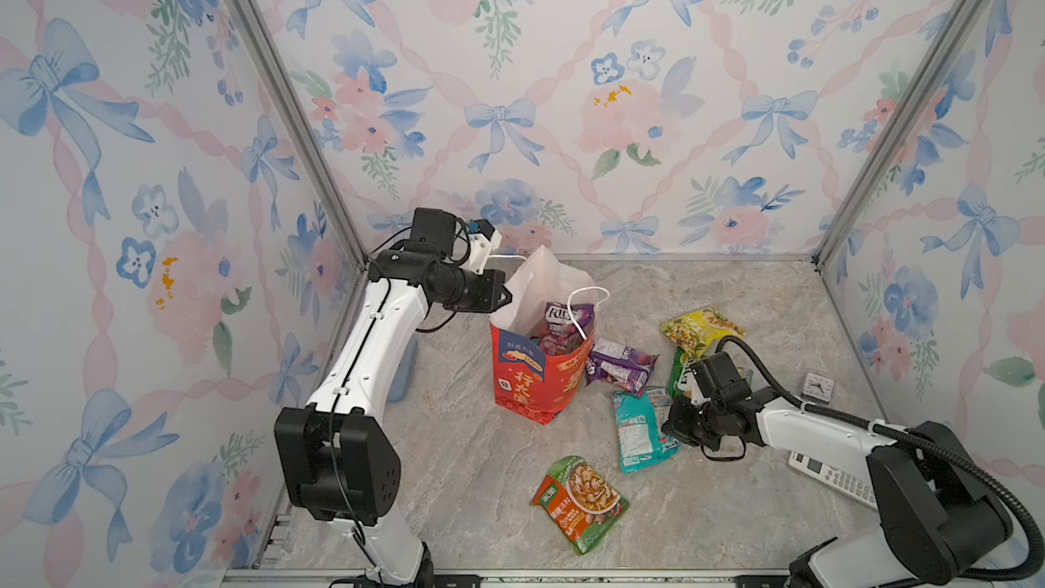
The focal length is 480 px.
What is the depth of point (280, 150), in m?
0.935
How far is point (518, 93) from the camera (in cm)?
95.0
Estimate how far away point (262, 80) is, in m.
0.875
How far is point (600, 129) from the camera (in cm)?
100.5
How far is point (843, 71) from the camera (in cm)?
91.0
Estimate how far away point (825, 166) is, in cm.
106.8
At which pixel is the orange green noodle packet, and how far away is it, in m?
(585, 507), 0.839 m
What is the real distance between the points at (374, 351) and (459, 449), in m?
0.462
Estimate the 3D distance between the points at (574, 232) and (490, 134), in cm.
32.5
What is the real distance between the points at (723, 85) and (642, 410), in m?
0.645
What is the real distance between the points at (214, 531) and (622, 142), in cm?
100.2
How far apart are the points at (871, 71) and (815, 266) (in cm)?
48.3
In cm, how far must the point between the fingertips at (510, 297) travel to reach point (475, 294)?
11.6
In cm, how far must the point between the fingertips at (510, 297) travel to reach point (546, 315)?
12.5
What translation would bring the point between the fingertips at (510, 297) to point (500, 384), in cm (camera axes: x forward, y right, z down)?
4.9, -2.3, 16.0
